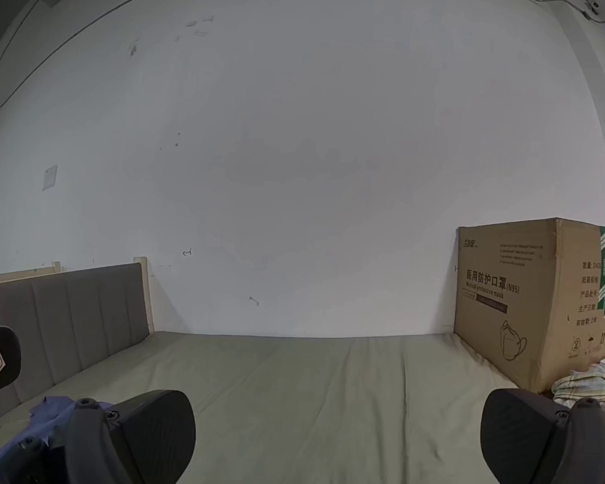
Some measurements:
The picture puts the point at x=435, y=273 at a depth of 1039mm.
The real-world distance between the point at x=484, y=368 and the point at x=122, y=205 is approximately 1792mm.
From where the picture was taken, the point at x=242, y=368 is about 780mm away.
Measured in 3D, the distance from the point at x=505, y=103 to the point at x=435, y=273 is 1038mm.
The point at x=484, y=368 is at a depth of 626mm.
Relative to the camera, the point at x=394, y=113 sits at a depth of 1060mm.
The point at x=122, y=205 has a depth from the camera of 1206mm.
